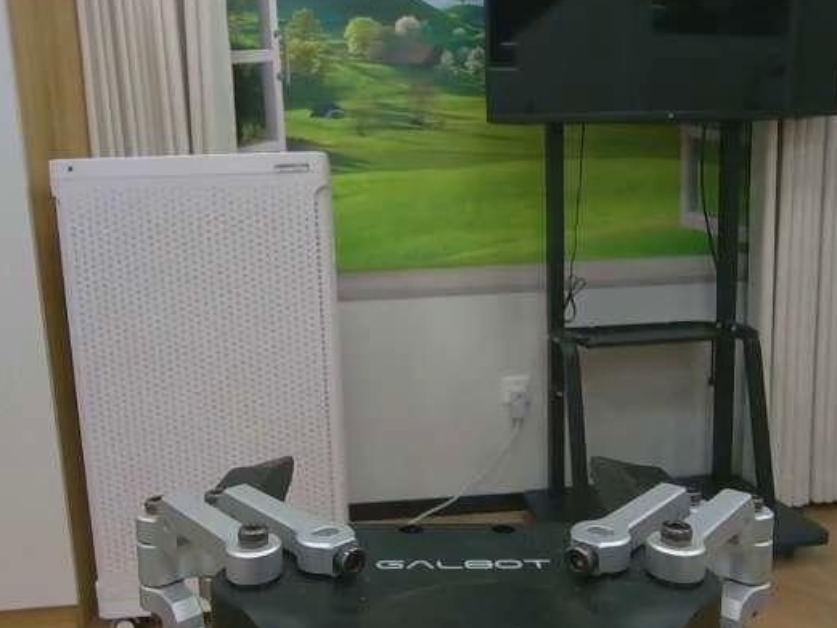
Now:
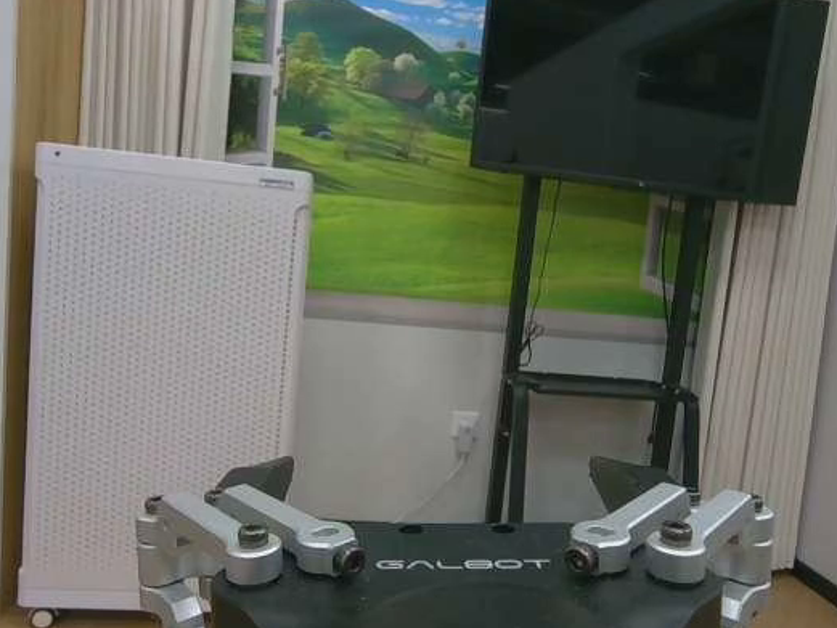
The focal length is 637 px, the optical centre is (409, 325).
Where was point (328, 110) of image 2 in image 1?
[334, 87]
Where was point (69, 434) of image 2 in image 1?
[123, 447]
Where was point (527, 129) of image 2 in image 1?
[543, 74]
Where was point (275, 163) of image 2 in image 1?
[288, 148]
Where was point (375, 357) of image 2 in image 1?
[415, 333]
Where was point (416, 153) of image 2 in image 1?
[431, 118]
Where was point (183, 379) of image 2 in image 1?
[226, 379]
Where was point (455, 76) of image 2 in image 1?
[460, 31]
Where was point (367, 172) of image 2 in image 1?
[382, 145]
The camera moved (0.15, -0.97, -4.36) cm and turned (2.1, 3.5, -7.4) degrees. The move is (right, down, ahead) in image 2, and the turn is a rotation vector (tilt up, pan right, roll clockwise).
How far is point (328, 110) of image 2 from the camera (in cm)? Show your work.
Match in image 1: (334, 87)
Lens distortion: small
With the camera's turn undone = (334, 87) rotated by (-2.1, -3.5, 7.4) degrees = (325, 101)
Disparity in y = 101 − 110 = -9 px, too small to triangulate
Estimated depth ≈ 185.7 cm
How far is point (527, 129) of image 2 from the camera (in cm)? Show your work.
Match in image 1: (543, 74)
Lens distortion: small
With the camera's turn undone = (543, 74) rotated by (-2.1, -3.5, 7.4) degrees = (530, 120)
Disparity in y = 120 − 129 = -9 px, too small to triangulate
Estimated depth ≈ 166.1 cm
